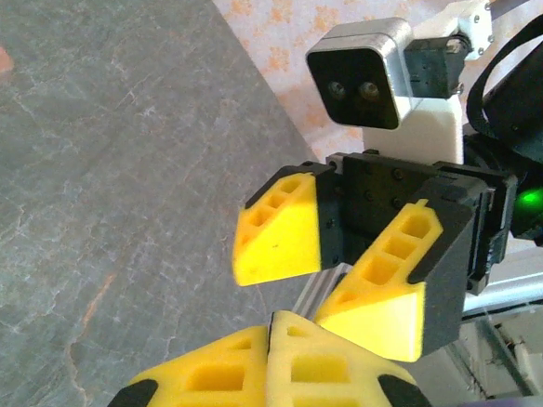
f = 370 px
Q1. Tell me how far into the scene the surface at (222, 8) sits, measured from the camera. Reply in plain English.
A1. Around 78.1 cm.

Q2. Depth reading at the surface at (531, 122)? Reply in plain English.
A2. 19.1 cm.

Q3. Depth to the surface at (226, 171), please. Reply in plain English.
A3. About 53.5 cm.

